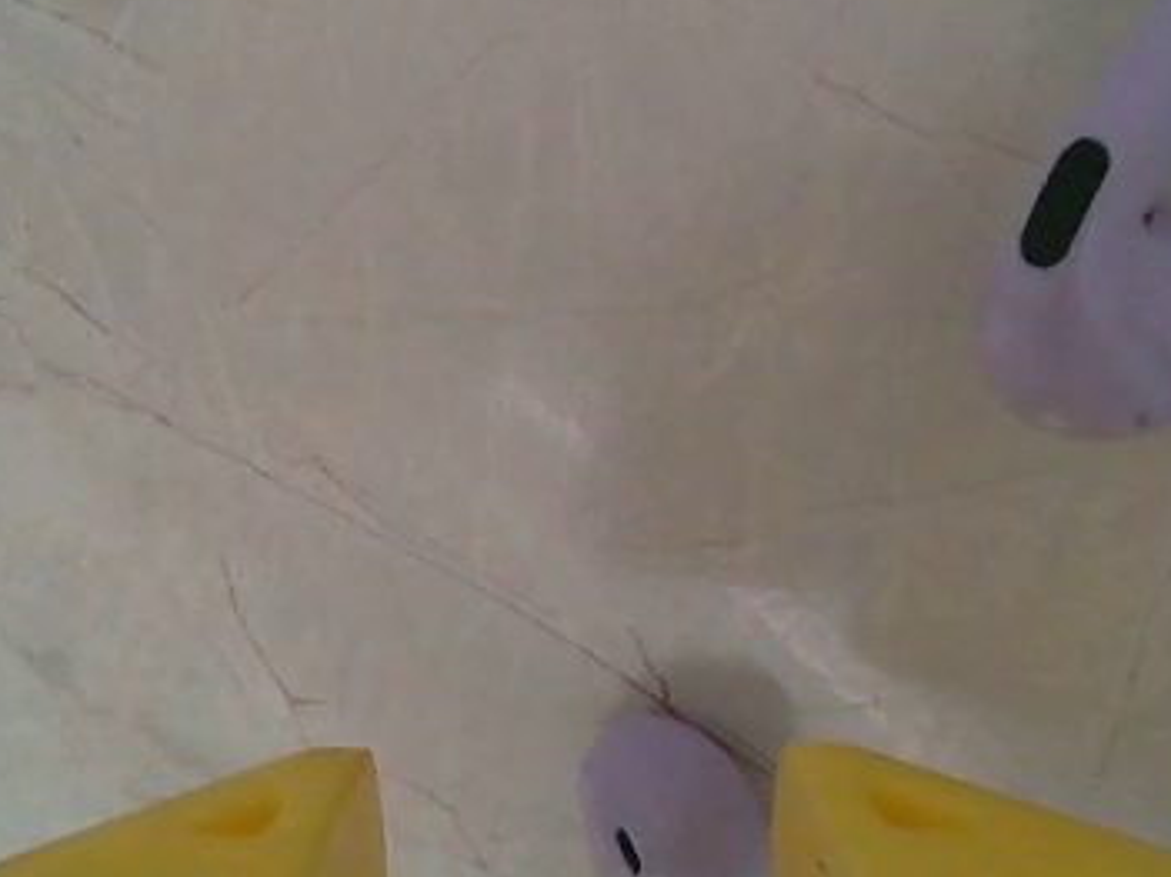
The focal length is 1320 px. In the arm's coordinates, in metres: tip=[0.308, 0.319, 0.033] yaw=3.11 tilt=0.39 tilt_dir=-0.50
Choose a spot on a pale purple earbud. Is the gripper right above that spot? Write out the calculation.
Pale purple earbud: at (675, 818)
Where the gripper would land: (656, 671)
Gap right in the image: about 0.004 m
Gap up in the image: about -0.009 m
Image right, in the arm's axes = (cos(yaw), sin(yaw)) = (cos(3.11), sin(3.11)) = (-1.000, 0.032)
Image up, in the arm's axes = (-sin(yaw), cos(yaw)) = (-0.032, -1.000)
Move = gap right * image right + gap up * image up = 0.004 * (-1.000, 0.032) + (-0.009) * (-0.032, -1.000) = (-0.004, 0.009) m
Target = tip + move = (0.308, 0.319) + (-0.004, 0.009) = (0.304, 0.328) m
Distance to move = sqrt((-0.004)^2 + 0.009^2) = 0.010 m
Lined up (within 0.02 m)? 0.010 < 0.02, so yes
